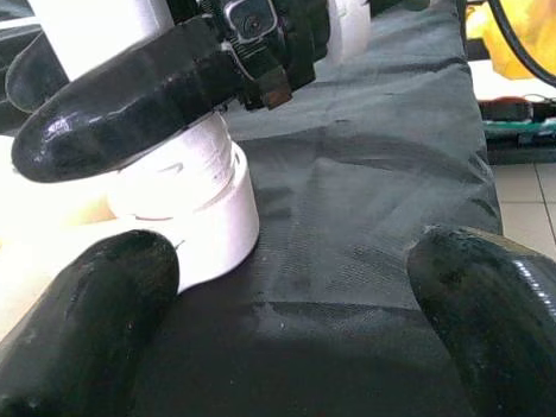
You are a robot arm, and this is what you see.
Q: How far does point (x=301, y=313) lie from the point of view of this shot?
1. 13 cm 2. 24 cm
A: 1
Q: what is distance between point (x=437, y=214) and point (x=84, y=139)
1. 22 cm 2. 10 cm
A: 2
Q: Tell me the distance from the viewpoint to point (x=547, y=360).
1. 6 cm 2. 10 cm 3. 4 cm
A: 1
Q: Compare the depth of point (x=437, y=214) and point (x=237, y=76); which is closer to the camera?
1. point (x=237, y=76) 2. point (x=437, y=214)
A: 1
Q: For point (x=269, y=304) and point (x=499, y=373), which is farther from the camera?
1. point (x=269, y=304) 2. point (x=499, y=373)
A: 1
Q: I want to know how far point (x=301, y=313) is from point (x=269, y=304).
1. 10 cm 2. 1 cm 3. 2 cm 4. 5 cm
A: 2
Q: Say the depth of point (x=84, y=139).
1. 7 cm 2. 11 cm 3. 5 cm
A: 2
